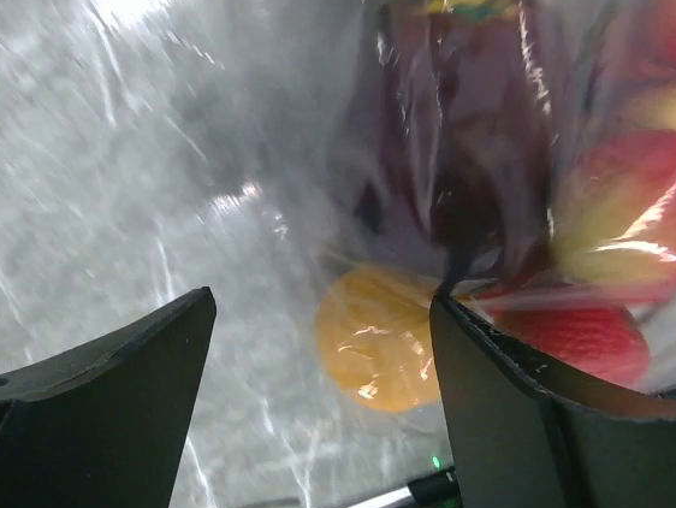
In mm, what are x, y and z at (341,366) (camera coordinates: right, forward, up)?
(1, 194, -46)

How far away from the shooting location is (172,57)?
16.1 cm

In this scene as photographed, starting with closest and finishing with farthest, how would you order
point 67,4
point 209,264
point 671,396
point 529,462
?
point 529,462, point 67,4, point 209,264, point 671,396

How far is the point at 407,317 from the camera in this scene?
184mm

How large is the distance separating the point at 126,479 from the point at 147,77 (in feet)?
0.43

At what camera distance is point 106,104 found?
0.17 m

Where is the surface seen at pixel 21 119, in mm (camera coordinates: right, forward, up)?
(-114, 167, 48)

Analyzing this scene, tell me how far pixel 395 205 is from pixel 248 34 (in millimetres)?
82

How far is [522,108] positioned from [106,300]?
0.615 feet

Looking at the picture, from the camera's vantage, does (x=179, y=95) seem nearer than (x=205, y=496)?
Yes

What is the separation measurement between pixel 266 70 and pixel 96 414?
0.13m

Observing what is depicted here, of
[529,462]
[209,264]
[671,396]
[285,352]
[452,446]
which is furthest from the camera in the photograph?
[671,396]

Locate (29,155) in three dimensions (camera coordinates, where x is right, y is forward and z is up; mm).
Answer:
(-115, 173, 36)

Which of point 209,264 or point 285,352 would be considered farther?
point 285,352

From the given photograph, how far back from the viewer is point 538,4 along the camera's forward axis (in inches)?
6.25

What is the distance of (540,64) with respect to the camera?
0.540 feet

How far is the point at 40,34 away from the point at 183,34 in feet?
0.15

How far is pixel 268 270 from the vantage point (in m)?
0.21

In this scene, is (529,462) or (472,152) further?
(472,152)

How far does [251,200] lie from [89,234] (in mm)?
68

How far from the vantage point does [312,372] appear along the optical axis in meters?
0.24

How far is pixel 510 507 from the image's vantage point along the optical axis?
81 mm

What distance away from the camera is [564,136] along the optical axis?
0.566ft
